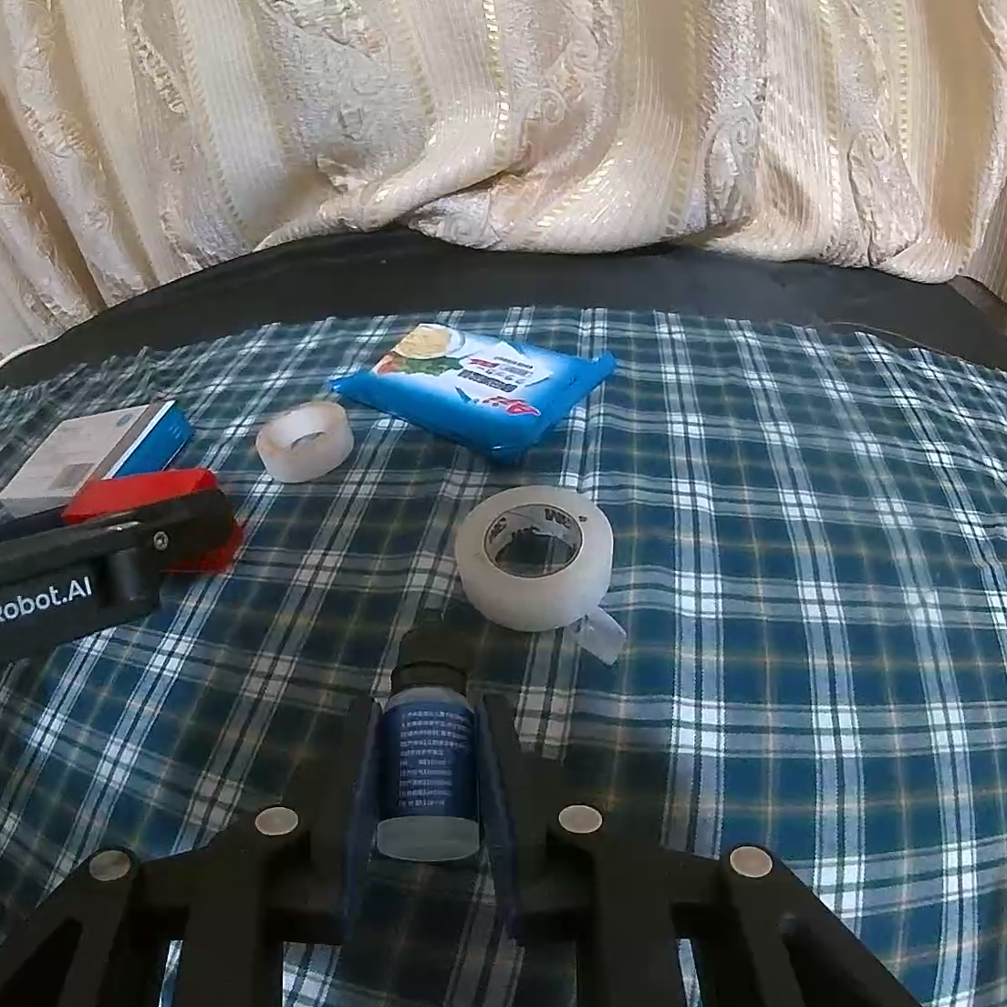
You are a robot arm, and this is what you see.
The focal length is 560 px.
Query: After a left-right flip of the image, is the white tape roll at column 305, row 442 to the right or left of the blue packet at column 482, row 393?
Result: Right
Query: If the blue packet at column 482, row 393 tows the white tape roll behind it, which way is the pair heading in the image, left or right?
Result: Right
Query: Treating the image as a 2D array with row 0 at the bottom, is the small bottle at column 427, row 763 in a higher-numbered row than the white tape roll?
Result: No
Query: Discarding the one that sits lower in the picture, which of the white tape roll or the small bottle at column 427, row 763 is kept?
Result: The white tape roll
